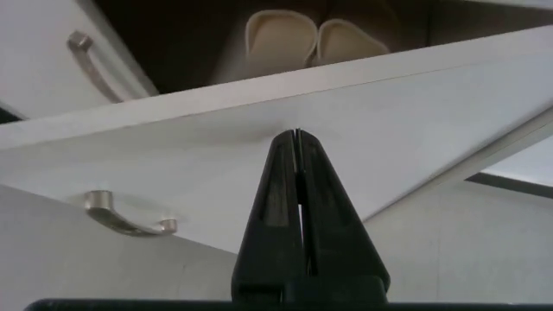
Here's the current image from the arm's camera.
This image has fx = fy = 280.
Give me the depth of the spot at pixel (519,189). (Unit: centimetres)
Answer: 94.8 cm.
